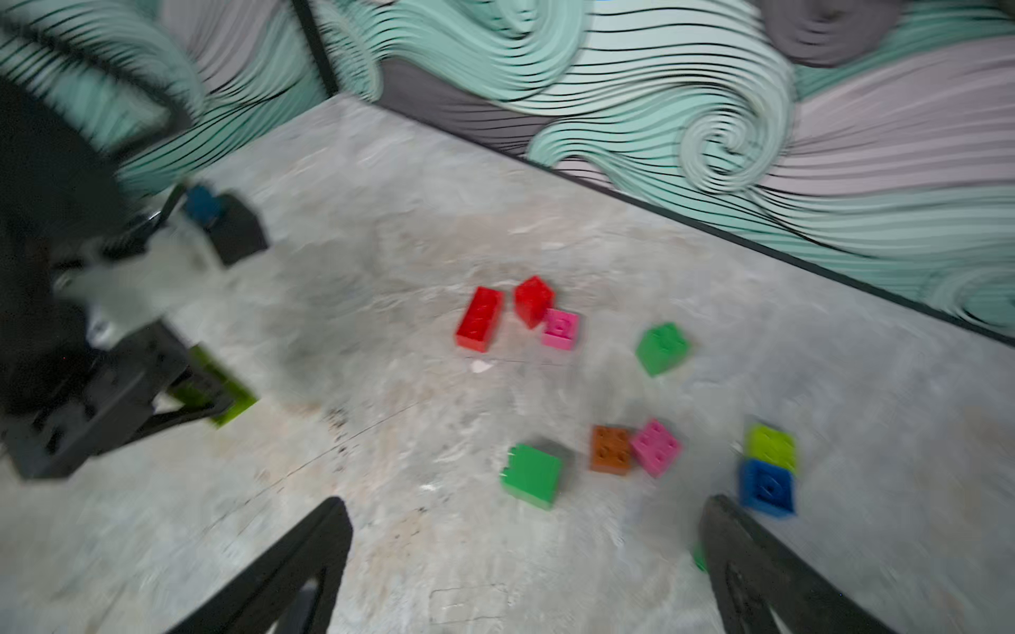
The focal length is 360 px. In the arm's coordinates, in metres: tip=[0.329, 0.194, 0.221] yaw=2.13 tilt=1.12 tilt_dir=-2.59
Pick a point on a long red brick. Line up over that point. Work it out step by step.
Long red brick: at (480, 318)
Going straight down, the gripper lands at: (513, 575)
Error right in the picture ≈ -0.038 m
Error up in the picture ≈ 0.205 m
Picture right, in the arm's axes = (cos(yaw), sin(yaw)) = (cos(2.13), sin(2.13)) = (-0.531, 0.848)
Picture up, in the arm's axes = (-sin(yaw), cos(yaw)) = (-0.848, -0.531)
Move = error right × picture right + error up × picture up = -0.038 × (-0.531, 0.848) + 0.205 × (-0.848, -0.531) = (-0.154, -0.141) m
New position = tip + move = (0.329, 0.194) + (-0.154, -0.141) = (0.175, 0.053) m
Length of the move = √((-0.154)² + (-0.141)²) = 0.209 m
Lined up before the move (within 0.02 m)? 0.209 ≥ 0.02, so no
